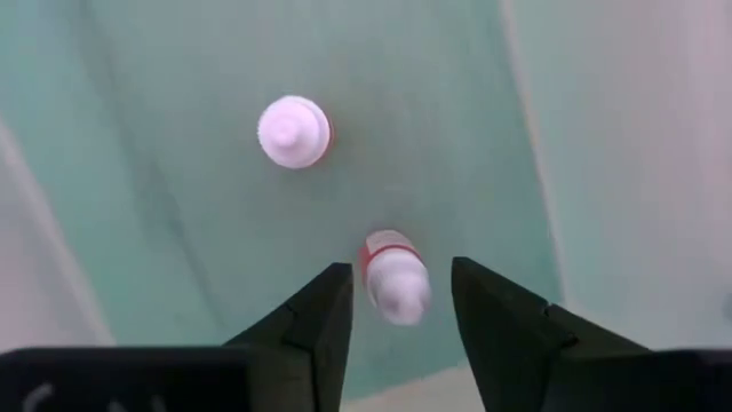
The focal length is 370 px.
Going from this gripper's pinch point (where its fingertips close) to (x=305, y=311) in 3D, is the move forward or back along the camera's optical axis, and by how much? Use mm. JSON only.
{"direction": "back", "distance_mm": 39}

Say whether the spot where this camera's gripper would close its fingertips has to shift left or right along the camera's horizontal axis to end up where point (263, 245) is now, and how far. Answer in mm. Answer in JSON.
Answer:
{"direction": "left", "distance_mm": 46}

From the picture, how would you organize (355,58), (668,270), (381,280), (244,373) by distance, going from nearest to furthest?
1. (244,373)
2. (381,280)
3. (355,58)
4. (668,270)

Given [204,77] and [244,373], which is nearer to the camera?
[244,373]

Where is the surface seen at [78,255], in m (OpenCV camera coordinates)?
(-0.096, 0.015, 0.121)

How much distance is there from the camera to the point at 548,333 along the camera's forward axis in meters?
0.06

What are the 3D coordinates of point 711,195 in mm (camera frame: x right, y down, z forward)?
(124, -5, 132)

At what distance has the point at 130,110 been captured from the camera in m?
0.11

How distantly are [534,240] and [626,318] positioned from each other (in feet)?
0.17

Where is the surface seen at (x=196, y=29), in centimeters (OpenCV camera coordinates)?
(-5.2, -5.4, 11.1)

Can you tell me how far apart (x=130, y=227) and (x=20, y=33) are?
0.06 metres

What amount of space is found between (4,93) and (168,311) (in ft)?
0.27

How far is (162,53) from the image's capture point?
11.1 centimetres

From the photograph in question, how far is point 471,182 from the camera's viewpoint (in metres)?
0.13

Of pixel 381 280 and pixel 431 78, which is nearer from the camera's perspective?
pixel 381 280

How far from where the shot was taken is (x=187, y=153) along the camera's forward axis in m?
0.12

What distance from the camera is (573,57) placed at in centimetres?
12.0

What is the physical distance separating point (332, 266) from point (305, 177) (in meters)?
0.04

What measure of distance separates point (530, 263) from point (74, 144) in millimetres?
156

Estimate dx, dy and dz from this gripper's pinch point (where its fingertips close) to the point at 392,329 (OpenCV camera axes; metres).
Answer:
(-0.002, 0.025, 0.025)

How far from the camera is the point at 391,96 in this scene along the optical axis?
0.389 feet

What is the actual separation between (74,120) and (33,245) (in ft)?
0.14

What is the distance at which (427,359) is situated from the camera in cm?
13.8

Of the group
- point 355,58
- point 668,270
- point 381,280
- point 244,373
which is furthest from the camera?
point 668,270

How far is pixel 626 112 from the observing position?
124 millimetres

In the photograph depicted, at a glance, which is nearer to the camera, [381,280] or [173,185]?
[381,280]

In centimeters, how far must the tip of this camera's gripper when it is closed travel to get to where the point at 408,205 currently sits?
2.6
